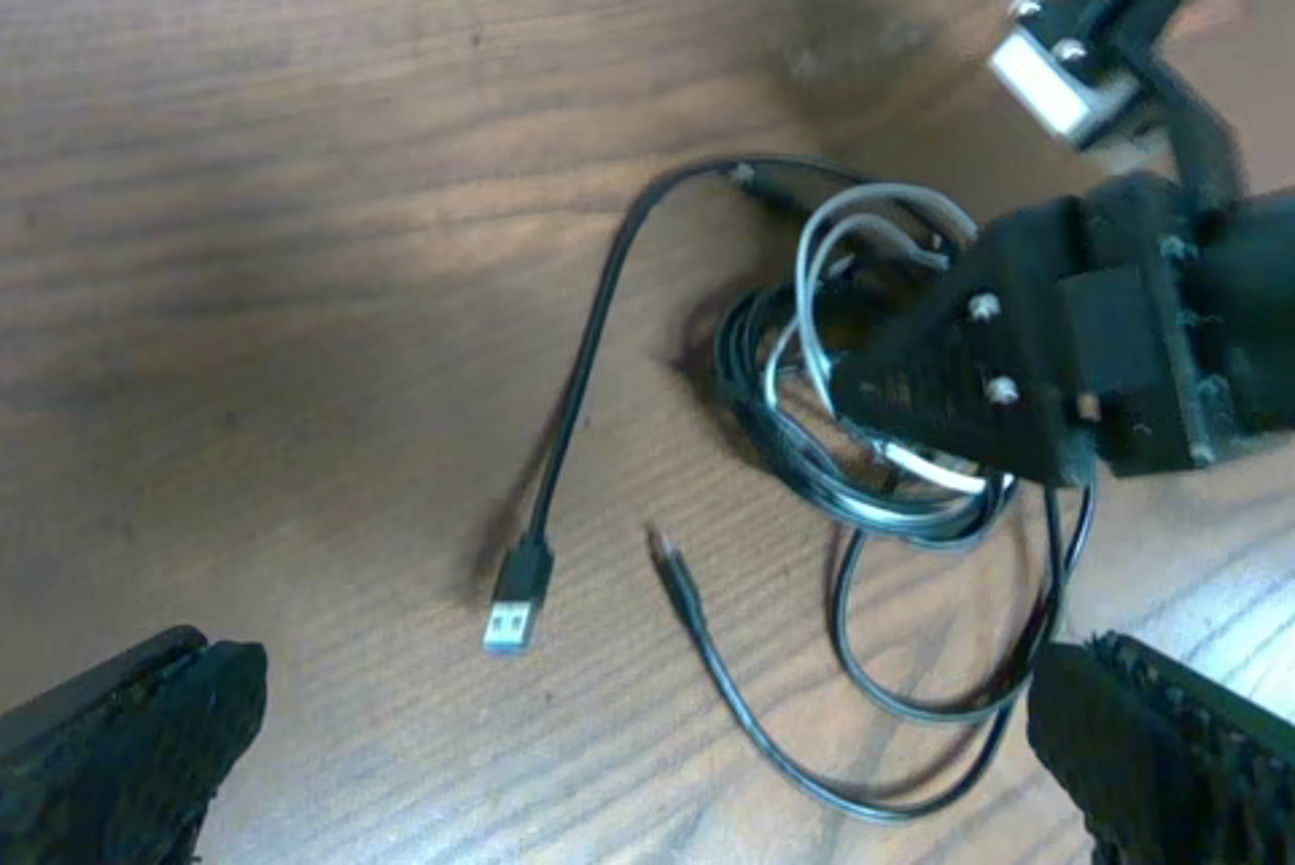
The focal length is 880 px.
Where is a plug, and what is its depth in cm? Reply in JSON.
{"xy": [526, 572], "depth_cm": 24.7}
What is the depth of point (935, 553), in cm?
32.0
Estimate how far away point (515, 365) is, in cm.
28.4
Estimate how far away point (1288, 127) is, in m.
0.522
